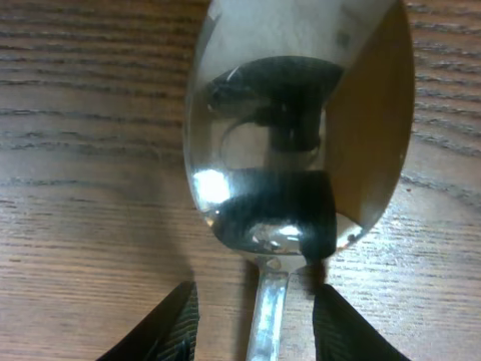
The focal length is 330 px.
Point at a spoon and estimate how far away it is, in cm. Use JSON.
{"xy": [302, 85], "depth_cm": 6.3}
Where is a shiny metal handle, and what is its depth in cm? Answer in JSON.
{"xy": [273, 280], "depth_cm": 9.2}
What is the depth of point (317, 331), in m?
0.09
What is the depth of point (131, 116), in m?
0.07
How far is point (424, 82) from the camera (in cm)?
6.8
